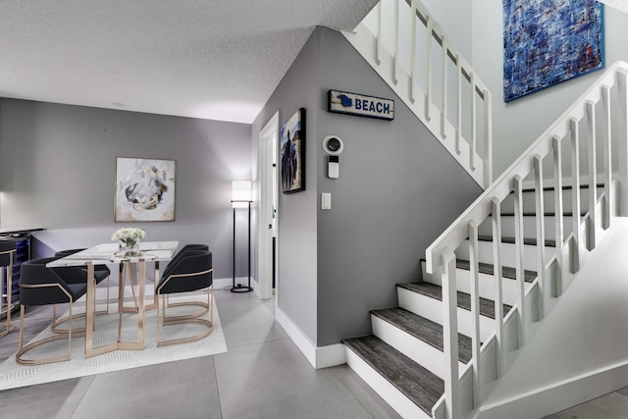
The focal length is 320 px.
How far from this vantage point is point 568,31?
306cm

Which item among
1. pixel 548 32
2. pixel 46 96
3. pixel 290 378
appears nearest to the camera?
pixel 290 378

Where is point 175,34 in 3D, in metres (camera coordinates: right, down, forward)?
(-1.12, -1.41, 2.58)

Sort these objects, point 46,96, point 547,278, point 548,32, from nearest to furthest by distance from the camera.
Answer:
point 547,278 → point 548,32 → point 46,96

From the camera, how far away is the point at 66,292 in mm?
2480

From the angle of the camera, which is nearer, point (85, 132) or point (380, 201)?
point (380, 201)

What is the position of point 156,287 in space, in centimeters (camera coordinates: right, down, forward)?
(-139, 69, 283)

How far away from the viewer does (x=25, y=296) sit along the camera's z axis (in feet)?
7.93

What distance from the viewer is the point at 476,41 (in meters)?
4.19

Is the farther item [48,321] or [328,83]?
[48,321]

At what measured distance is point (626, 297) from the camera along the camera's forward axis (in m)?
2.01

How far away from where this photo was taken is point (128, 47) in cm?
276

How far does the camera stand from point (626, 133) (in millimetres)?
1933

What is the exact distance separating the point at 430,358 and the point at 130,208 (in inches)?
166

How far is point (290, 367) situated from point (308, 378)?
0.66 ft

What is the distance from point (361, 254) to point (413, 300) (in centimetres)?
52

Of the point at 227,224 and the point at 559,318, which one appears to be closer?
the point at 559,318

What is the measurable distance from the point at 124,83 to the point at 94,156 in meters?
1.35

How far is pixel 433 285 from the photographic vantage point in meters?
2.57

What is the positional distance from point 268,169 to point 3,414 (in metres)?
3.16

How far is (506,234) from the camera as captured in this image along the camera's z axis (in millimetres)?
2578

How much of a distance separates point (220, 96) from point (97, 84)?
131 cm

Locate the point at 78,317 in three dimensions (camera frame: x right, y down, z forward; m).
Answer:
(-2.49, 1.14, 3.38)
